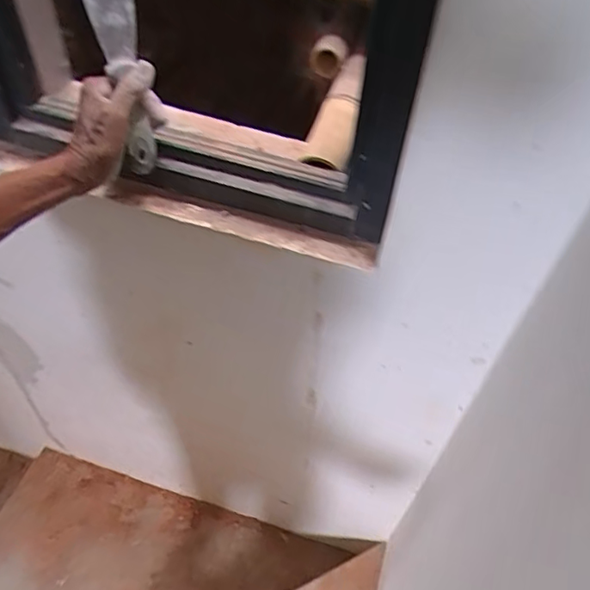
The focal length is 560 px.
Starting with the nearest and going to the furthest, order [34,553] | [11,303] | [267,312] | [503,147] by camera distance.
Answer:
[503,147] < [267,312] < [11,303] < [34,553]

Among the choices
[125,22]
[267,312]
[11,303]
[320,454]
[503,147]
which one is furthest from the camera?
[320,454]

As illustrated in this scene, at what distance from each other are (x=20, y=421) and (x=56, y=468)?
0.164 meters

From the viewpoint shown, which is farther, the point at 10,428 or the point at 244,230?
the point at 10,428

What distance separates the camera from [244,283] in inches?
28.28

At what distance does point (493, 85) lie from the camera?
0.375 metres

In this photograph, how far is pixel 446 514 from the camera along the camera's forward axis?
2.352 feet

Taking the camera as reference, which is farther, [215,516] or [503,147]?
[215,516]

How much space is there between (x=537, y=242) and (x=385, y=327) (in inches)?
8.59

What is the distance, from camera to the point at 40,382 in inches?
44.93

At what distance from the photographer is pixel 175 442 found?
45.71 inches

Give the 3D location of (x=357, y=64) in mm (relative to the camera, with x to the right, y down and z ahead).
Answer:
(81, -300, 713)

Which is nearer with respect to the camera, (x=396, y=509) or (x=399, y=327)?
(x=399, y=327)

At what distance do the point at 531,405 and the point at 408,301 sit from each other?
184 mm

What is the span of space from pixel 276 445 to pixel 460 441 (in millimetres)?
423

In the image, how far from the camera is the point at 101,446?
4.433 feet

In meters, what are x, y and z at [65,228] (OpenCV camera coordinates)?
(-0.299, -0.087, 0.738)

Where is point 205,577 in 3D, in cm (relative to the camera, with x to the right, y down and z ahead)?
(-20.5, 64.8, 130.4)

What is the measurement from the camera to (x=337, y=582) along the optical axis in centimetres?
115.9

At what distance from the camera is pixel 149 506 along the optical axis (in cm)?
139.2

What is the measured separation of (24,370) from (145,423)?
25.9 centimetres

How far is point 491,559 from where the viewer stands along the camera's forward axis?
0.670 m

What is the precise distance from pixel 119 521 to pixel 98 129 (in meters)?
1.113
